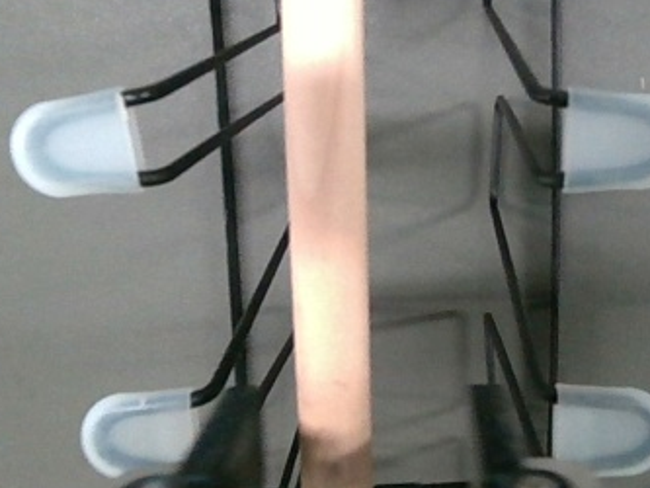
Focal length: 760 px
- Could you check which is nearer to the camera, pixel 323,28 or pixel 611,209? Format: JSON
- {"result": "pixel 323,28"}
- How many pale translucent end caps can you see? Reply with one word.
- Four
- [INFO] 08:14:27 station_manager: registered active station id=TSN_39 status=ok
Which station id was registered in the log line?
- The registered station id is TSN_39.
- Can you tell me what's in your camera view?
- I see a pale, pinkish-tan strip running upright through a black wire frame with whitish translucent caps, against a grey surface, with dark gripper parts at the bottom edge.
